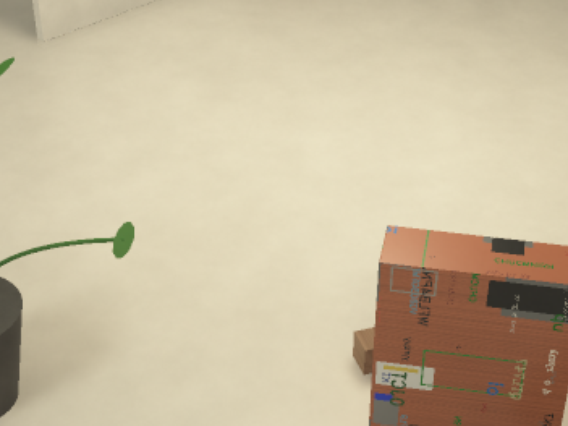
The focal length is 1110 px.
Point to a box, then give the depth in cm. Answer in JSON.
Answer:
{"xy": [474, 347], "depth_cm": 89.4}

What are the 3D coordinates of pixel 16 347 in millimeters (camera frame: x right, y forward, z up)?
(-235, 999, -119)

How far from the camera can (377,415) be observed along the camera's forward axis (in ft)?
3.13

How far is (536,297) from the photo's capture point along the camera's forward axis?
0.85 m

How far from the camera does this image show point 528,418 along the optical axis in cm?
92.4

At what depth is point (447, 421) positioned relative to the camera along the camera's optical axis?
943mm

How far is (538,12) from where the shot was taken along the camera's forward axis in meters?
1.82

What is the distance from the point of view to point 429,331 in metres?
0.89

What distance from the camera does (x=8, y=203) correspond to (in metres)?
1.32

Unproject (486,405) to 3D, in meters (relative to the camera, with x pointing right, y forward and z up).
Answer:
(0.172, 0.925, -0.164)

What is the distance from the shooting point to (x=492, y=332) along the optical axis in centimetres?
88.2

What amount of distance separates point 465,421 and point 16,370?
0.41 metres

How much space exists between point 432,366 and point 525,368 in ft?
0.25
